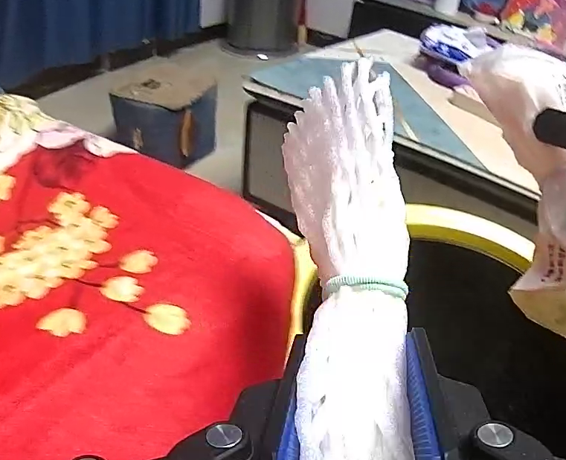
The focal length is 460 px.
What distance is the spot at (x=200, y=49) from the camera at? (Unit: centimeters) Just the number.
230.0

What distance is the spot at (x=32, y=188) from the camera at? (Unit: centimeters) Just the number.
26.5

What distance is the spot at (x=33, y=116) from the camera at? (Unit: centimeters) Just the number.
32.5

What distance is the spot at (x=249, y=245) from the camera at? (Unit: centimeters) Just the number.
25.1

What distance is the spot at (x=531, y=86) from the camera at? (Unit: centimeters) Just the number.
19.8

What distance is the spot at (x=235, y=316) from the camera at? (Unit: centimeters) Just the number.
21.1

